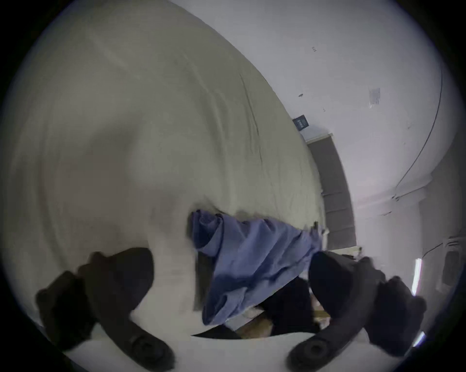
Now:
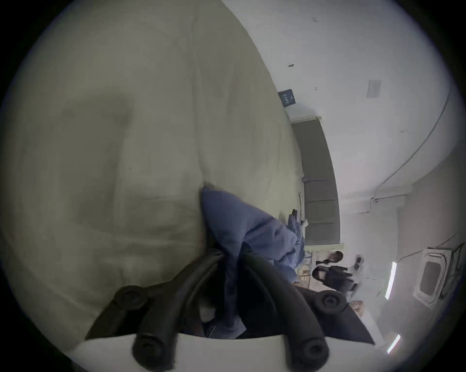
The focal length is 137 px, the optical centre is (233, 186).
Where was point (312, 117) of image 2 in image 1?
[325, 135]
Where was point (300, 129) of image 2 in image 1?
[315, 148]
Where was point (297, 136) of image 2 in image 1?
[313, 155]
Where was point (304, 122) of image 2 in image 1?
[318, 141]
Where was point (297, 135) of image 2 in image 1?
[313, 155]
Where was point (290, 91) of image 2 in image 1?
[302, 116]
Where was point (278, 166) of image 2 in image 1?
[301, 195]
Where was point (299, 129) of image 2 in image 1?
[314, 148]
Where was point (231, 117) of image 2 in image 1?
[281, 186]
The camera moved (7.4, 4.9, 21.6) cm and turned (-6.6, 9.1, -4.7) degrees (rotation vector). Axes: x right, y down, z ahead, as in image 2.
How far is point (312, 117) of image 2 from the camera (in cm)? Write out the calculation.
In image 1: (325, 135)
Lens distortion: too large to triangulate
Depth by eye ~ 111.4 cm
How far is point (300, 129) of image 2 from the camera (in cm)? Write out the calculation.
In image 1: (315, 148)
Lens distortion: too large to triangulate
Depth by eye ~ 112.8 cm
